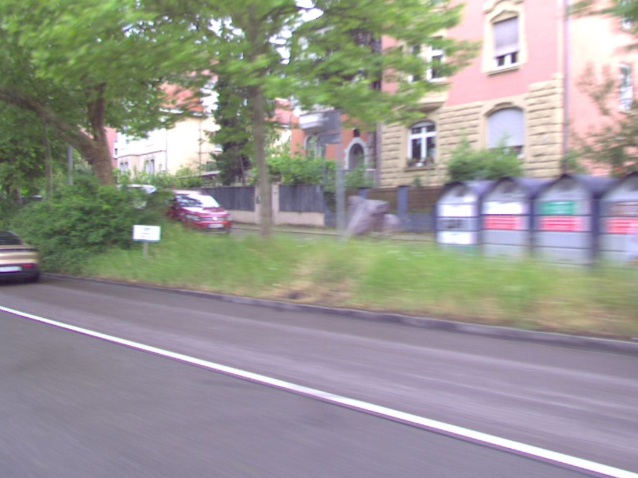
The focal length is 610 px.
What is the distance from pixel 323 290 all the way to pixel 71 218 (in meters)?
10.4

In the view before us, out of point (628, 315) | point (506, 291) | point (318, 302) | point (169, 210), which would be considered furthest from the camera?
point (169, 210)

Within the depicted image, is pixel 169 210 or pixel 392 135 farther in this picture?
pixel 392 135

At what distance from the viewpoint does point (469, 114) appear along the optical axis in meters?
23.8

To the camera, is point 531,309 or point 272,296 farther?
point 272,296

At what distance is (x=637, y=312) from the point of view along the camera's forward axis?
645 cm

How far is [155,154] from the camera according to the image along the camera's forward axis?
52260 mm

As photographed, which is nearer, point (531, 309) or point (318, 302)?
point (531, 309)

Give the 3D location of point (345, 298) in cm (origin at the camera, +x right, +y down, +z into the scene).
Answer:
(44, 90, 969)

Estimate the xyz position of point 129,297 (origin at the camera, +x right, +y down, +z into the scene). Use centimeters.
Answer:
(-389, 117, 1307)

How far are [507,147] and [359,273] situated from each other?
37.5 ft

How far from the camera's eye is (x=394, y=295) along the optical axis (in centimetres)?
899

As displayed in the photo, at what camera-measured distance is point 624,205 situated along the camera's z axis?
8.11 meters

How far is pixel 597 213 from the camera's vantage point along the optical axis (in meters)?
8.48

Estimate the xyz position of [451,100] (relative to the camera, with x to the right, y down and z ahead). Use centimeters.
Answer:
(549, -558, 2453)

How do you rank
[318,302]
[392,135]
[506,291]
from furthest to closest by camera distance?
[392,135] > [318,302] > [506,291]

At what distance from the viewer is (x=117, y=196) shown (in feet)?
59.3

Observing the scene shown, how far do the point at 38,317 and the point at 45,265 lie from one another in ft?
17.7

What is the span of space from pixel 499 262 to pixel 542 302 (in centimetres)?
106

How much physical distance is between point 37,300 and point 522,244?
956 centimetres

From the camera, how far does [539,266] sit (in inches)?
294

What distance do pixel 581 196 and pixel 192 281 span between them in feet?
26.1

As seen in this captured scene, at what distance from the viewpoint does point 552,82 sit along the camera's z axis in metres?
20.6
